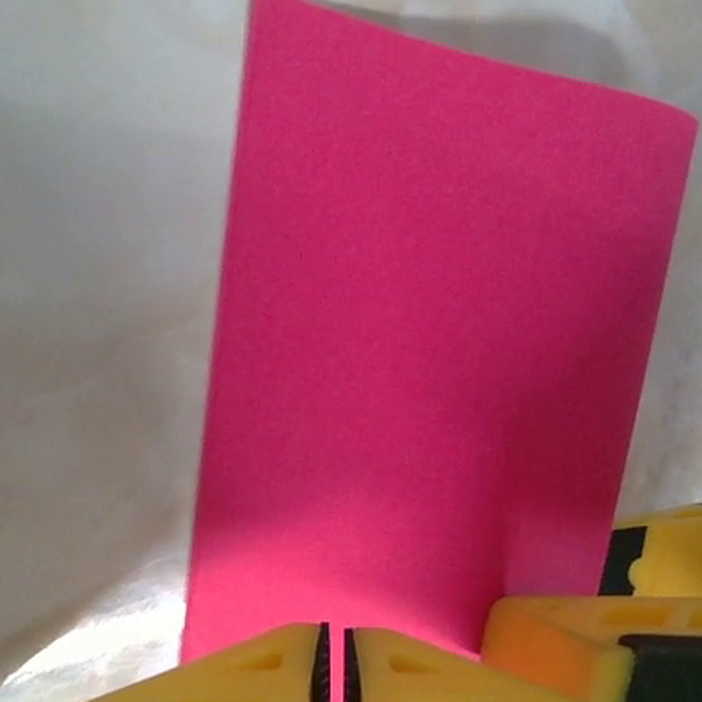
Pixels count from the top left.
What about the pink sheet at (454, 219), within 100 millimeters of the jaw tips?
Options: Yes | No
Yes
